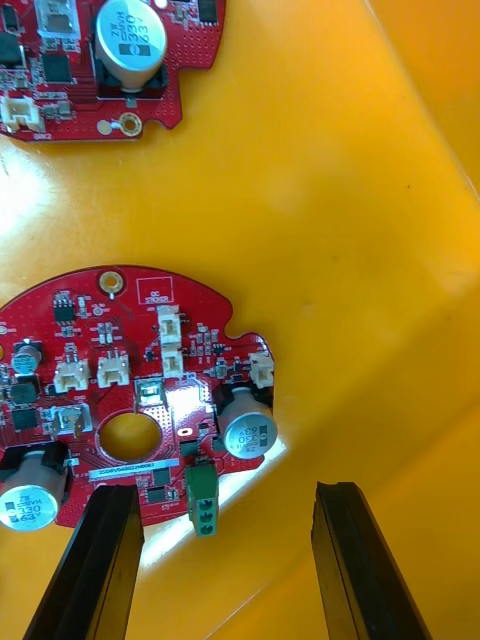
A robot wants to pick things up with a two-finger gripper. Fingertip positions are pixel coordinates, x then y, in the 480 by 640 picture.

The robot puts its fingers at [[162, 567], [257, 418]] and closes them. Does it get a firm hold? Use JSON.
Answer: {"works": false, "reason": "blocked"}

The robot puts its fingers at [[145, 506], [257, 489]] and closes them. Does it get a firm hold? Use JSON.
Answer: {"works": true}

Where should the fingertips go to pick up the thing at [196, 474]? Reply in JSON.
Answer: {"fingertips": [[154, 503], [248, 490]]}

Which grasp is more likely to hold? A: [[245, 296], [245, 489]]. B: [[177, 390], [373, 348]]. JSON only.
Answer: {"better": "A", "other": "slips"}

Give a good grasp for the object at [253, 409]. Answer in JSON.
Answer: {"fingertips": [[138, 425], [341, 396]]}

